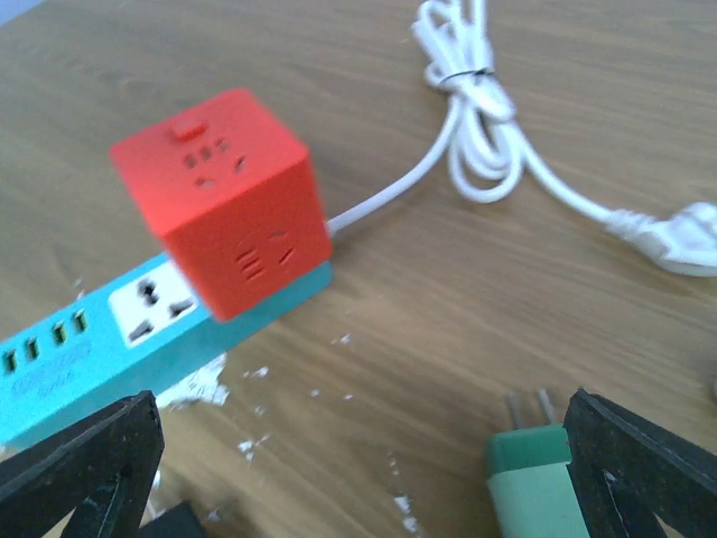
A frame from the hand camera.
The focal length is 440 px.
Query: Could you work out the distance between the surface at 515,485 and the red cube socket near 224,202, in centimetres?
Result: 13.4 cm.
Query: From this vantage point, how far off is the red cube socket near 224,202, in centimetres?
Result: 14.3 cm.
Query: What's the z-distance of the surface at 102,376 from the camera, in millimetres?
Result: 180 mm.
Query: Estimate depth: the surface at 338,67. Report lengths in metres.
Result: 0.342 m.
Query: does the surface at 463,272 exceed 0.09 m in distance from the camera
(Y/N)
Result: Y.
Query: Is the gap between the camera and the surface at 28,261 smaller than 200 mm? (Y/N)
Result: N.
